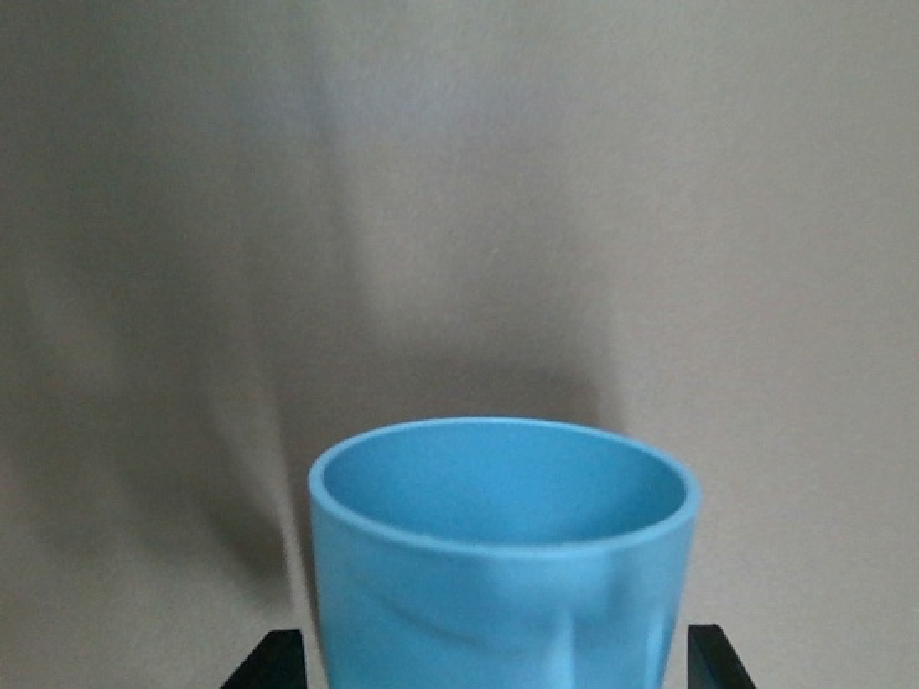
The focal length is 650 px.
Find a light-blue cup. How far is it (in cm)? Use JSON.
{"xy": [500, 555], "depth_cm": 10.9}
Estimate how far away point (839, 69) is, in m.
0.178
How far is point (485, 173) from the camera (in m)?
0.165
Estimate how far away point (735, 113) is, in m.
0.175
